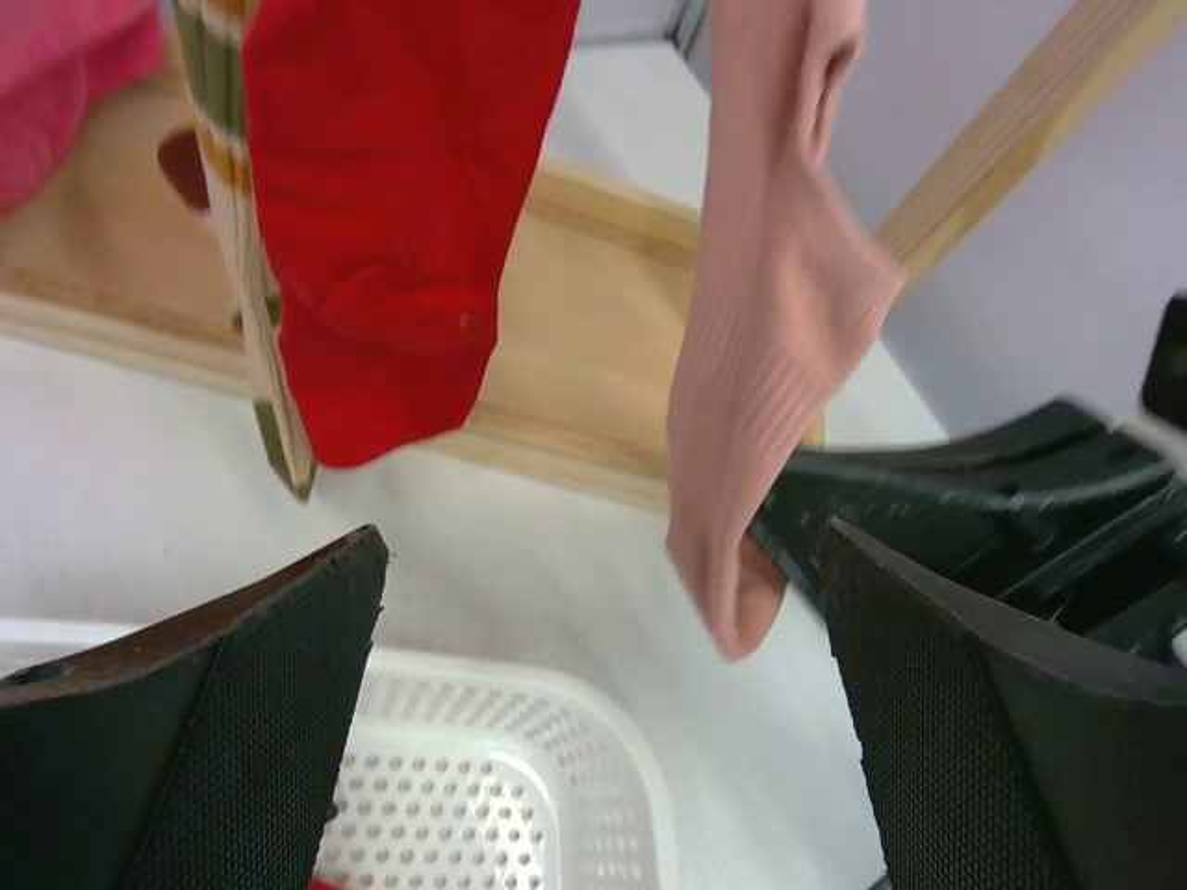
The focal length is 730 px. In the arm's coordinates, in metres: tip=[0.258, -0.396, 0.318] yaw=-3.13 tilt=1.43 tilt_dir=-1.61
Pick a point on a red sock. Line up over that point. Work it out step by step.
Red sock: pixel (399, 223)
Spot straight below the gripper: (439, 748)
Offset right in the image ≈ -0.053 m
Offset up in the image ≈ 0.122 m
Image right, in the arm's axes = (cos(yaw), sin(yaw)) = (cos(-3.13), sin(-3.13)) = (-1.000, -0.012)
Image up, in the arm's axes = (-sin(yaw), cos(yaw)) = (0.012, -1.000)
Move = offset right * image right + offset up * image up = -0.053 * (-1.000, -0.012) + 0.122 * (0.012, -1.000) = (0.054, -0.121) m
Goal = tip + move = (0.258, -0.396) + (0.054, -0.121) = (0.312, -0.517) m
Distance to move = sqrt(0.054^2 + (-0.121)^2) = 0.133 m
Lined up to begin with (within 0.02 m)? 0.133 >= 0.02, so no
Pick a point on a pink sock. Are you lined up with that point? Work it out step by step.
Pink sock: pixel (770, 353)
Spot straight below the gripper: (439, 748)
Offset right in the image ≈ 0.037 m
Offset up in the image ≈ 0.044 m
Image right, in the arm's axes = (cos(yaw), sin(yaw)) = (cos(-3.13), sin(-3.13)) = (-1.000, -0.012)
Image up, in the arm's axes = (-sin(yaw), cos(yaw)) = (0.012, -1.000)
Move = offset right * image right + offset up * image up = 0.037 * (-1.000, -0.012) + 0.044 * (0.012, -1.000) = (-0.036, -0.044) m
Goal = tip + move = (0.258, -0.396) + (-0.036, -0.044) = (0.222, -0.440) m
Distance to move = sqrt((-0.036)^2 + (-0.044)^2) = 0.057 m
Lined up (within 0.02 m)? 0.057 >= 0.02, so no
